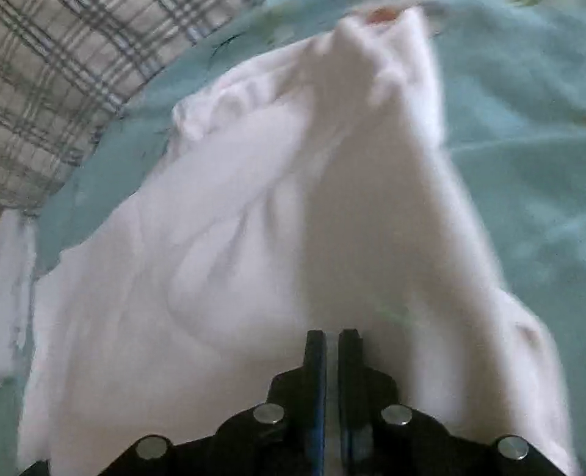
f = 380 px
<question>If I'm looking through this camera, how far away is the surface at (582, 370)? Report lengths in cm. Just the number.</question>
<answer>7.3</answer>
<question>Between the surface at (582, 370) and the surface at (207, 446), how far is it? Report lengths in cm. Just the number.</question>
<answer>9.6</answer>
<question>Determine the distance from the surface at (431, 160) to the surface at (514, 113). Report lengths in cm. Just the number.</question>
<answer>4.8</answer>
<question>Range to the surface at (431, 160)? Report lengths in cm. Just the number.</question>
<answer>12.7</answer>
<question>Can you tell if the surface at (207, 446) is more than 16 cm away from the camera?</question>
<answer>no</answer>
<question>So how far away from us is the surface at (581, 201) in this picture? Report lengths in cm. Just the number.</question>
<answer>9.4</answer>
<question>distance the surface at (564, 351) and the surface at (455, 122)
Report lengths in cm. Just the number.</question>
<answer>11.0</answer>
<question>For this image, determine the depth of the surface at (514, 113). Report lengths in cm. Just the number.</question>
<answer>13.0</answer>
